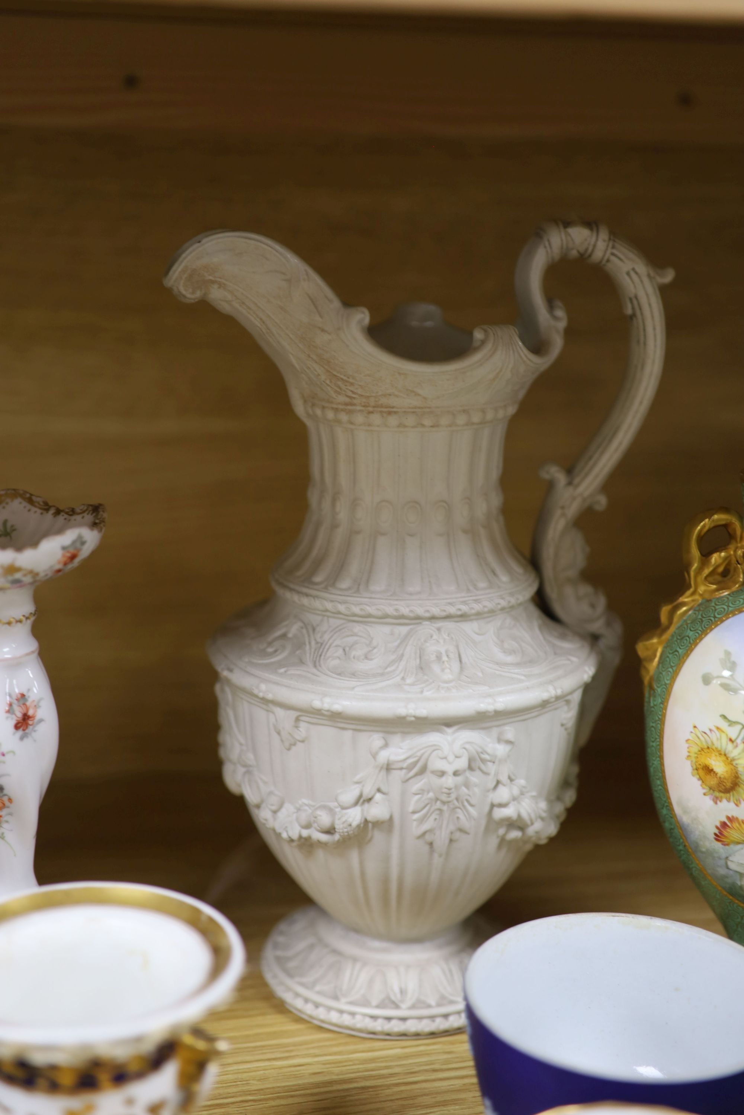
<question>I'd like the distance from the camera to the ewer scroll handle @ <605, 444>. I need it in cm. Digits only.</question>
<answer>67.1</answer>
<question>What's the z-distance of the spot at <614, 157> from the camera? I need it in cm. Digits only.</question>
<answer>77.8</answer>
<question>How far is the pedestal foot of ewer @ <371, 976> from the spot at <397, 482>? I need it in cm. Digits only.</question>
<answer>17.8</answer>
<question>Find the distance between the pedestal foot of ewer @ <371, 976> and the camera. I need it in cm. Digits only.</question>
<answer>66.5</answer>
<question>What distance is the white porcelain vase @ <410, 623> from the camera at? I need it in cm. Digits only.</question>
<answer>63.3</answer>
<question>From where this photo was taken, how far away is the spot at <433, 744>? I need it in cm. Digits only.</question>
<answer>61.3</answer>
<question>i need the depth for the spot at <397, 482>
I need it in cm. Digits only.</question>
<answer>63.9</answer>
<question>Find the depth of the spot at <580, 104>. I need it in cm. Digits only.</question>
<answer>67.5</answer>
